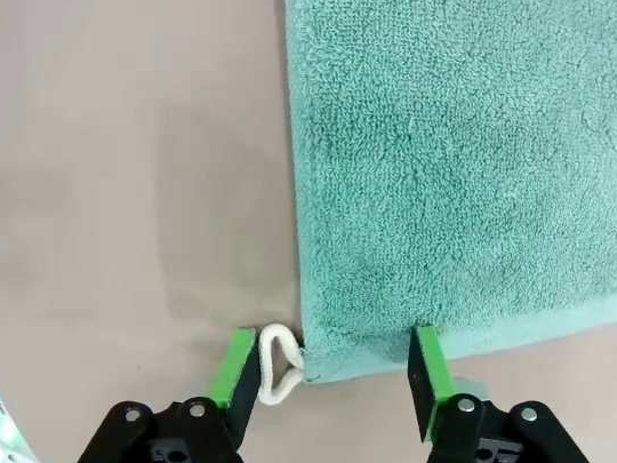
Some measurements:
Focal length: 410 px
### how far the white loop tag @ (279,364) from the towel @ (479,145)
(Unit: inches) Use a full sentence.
A string stretched from the white loop tag @ (279,364) to the towel @ (479,145) would measure 4.3 in.

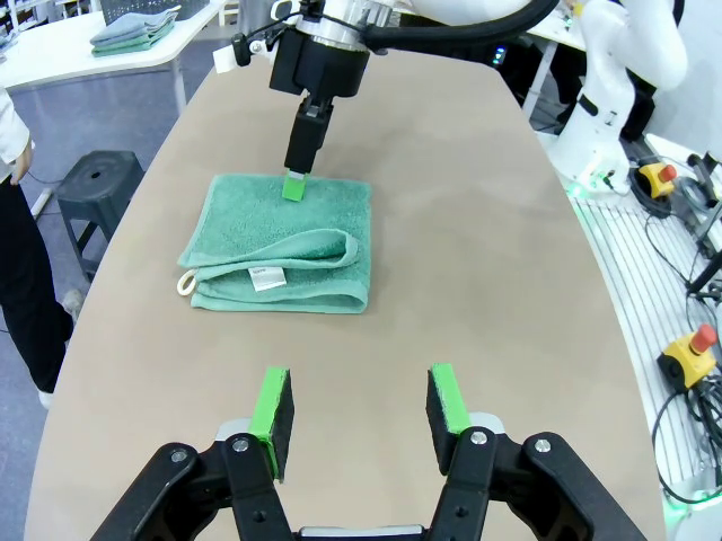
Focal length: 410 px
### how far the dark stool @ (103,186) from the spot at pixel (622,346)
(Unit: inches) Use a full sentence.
A string stretched from the dark stool @ (103,186) to the spot at pixel (622,346) would measure 54.1 in.

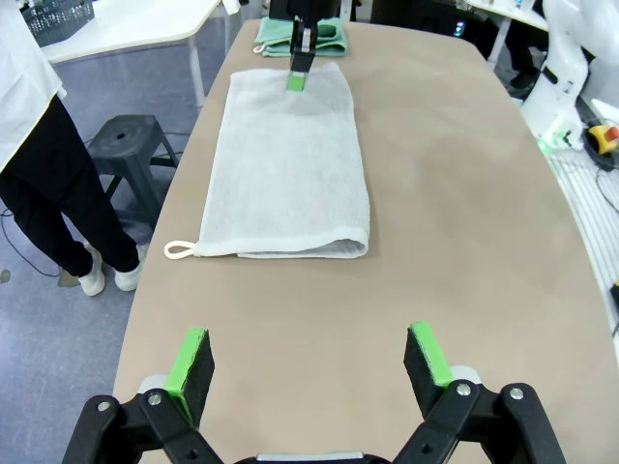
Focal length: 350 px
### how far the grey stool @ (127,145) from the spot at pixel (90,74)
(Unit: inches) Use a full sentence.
A string stretched from the grey stool @ (127,145) to the spot at pixel (90,74) would measure 75.9 in.

